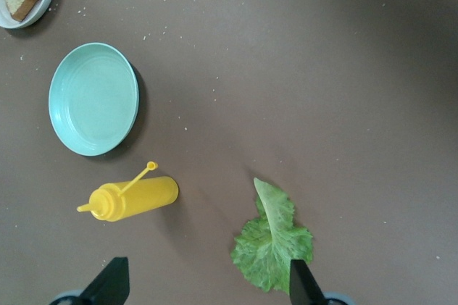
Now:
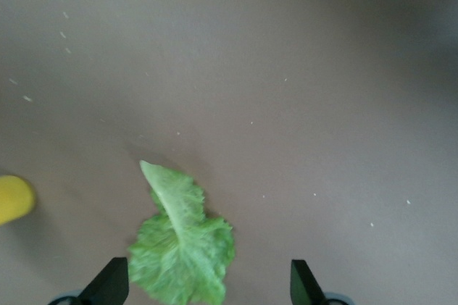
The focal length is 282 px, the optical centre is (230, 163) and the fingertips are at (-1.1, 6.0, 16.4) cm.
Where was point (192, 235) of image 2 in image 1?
[282, 236]
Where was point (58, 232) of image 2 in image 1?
[189, 219]
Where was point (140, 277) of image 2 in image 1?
[240, 261]
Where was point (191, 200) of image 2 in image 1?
[285, 210]
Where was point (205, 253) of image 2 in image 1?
[289, 252]
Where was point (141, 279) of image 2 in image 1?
[240, 263]
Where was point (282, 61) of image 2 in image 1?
[367, 116]
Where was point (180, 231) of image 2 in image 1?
[274, 231]
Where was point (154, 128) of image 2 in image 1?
[265, 156]
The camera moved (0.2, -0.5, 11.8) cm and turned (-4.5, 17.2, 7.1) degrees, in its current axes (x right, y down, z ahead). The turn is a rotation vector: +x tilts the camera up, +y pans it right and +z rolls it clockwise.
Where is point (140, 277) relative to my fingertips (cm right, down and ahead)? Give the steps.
Same point in image 1: (240, 261)
Lens distortion: small
Without the rotation = (240, 261) rotated by (4.5, -17.2, -7.1) degrees = (166, 242)
Shift in y = 242 − 277 = -35 px
Pixels from centre = 242 − 163 = 79 px
Depth = (focal length × move down − pixels from centre × move ahead) / shift = (282 × (-0.5) − 79 × 11.8) / (-35) = (-141 − 932.2) / (-35) = -1073.2 / (-35) = 30.7 cm
Right of the camera = (x − centre x) × depth / focal length = (140 − 230) × 30.7 / 282 = -9.8 cm
Down from the camera = (y − centre y) × depth / focal length = (277 − 163) × 30.7 / 282 = 12.4 cm
Offset = (right, down, depth) − fingertips = (-9.8, 12.4, 30.7) − (-1.1, 6.0, 16.4) = (-8.7, 6.4, 14.3) cm
Would the fingertips close on that exact spot? no
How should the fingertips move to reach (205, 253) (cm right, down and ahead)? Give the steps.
Same point in image 1: (289, 252)
Lens distortion: small
Without the rotation = (289, 252) rotated by (4.5, -17.2, -7.1) degrees = (212, 224)
Shift in y = 224 − 253 = -29 px
Pixels from centre = 224 − 163 = 61 px
Depth = (focal length × move down − pixels from centre × move ahead) / shift = (282 × (-0.5) − 61 × 11.8) / (-29) = (-141 − 719.8) / (-29) = -860.8 / (-29) = 29.7 cm
Right of the camera = (x − centre x) × depth / focal length = (205 − 230) × 29.7 / 282 = -2.6 cm
Down from the camera = (y − centre y) × depth / focal length = (253 − 163) × 29.7 / 282 = 9.5 cm
Offset = (right, down, depth) − fingertips = (-2.6, 9.5, 29.7) − (-1.1, 6.0, 16.4) = (-1.5, 3.5, 13.3) cm
Would the fingertips close on that exact spot? no
